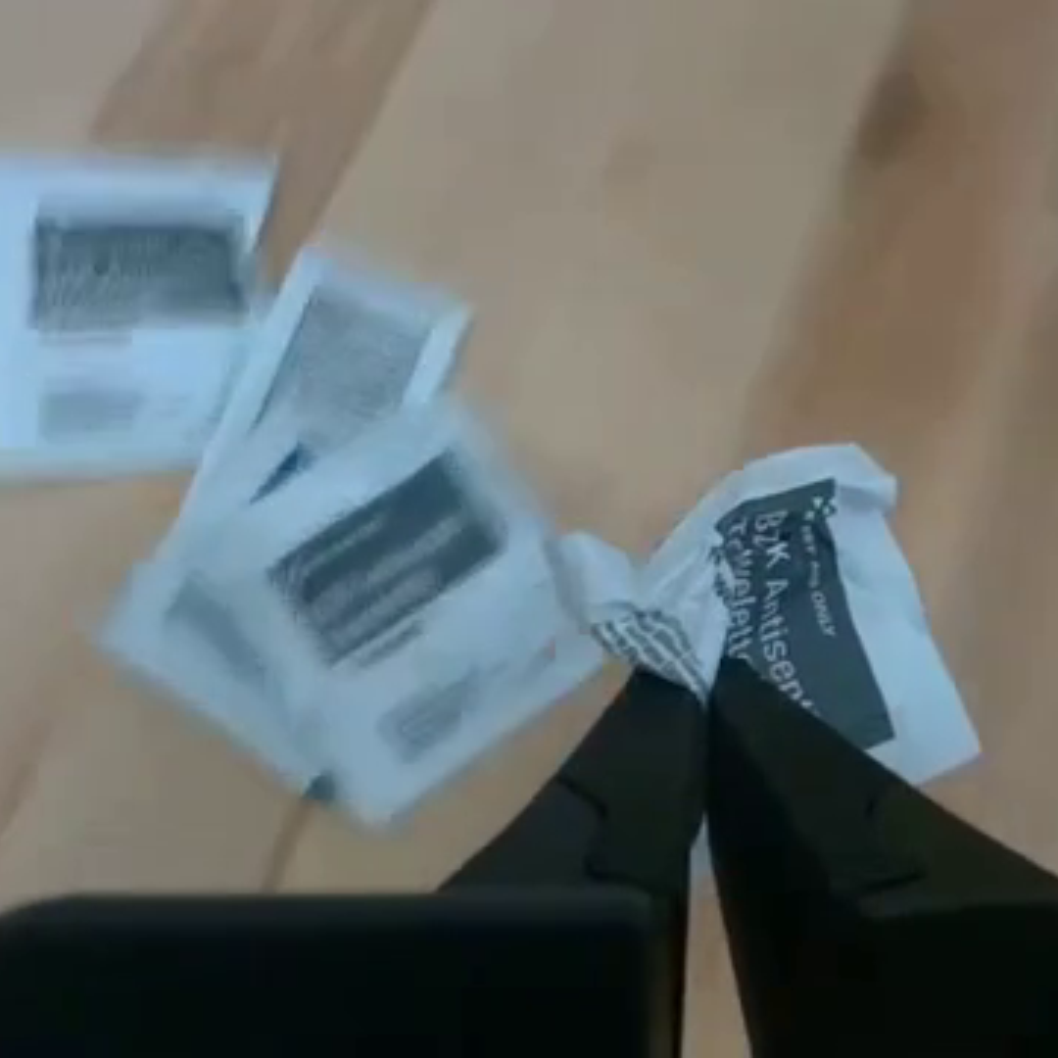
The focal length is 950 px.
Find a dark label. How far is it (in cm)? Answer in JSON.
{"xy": [415, 542], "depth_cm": 16.4}
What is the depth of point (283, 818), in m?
0.156
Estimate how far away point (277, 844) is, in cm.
15.5
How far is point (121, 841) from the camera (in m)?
0.153
